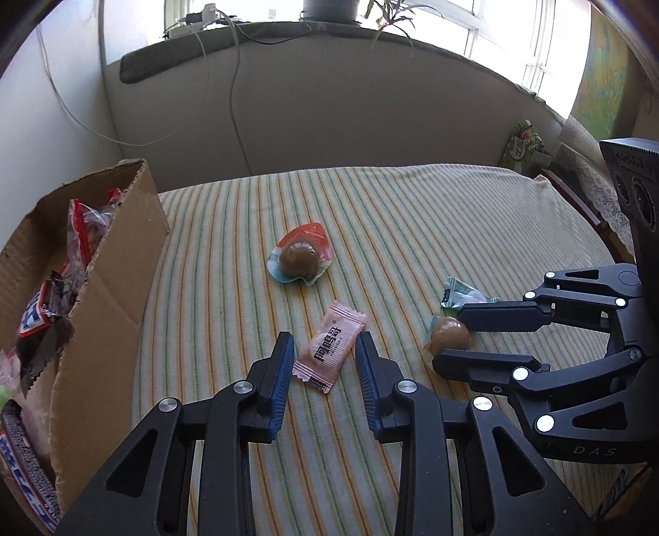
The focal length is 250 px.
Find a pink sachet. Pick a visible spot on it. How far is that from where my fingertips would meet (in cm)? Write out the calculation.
Where the fingertips would meet: at (324, 340), depth ≈ 13.1 cm
Pink sachet: at (319, 363), depth ≈ 12.1 cm
Ahead = object depth - fingertip depth = 12.1 - 13.1 = -1.0 cm
Right of the fingertips ≈ -0.2 cm
Down from the fingertips ≈ 1.0 cm
Distance = sqrt(ahead^2 + right^2 + down^2) = sqrt((-1.0)^2 + (-0.2)^2 + 1.0^2) = 1.4 cm
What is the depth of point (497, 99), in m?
0.508
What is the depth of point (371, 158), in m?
0.602
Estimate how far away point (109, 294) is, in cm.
8.9
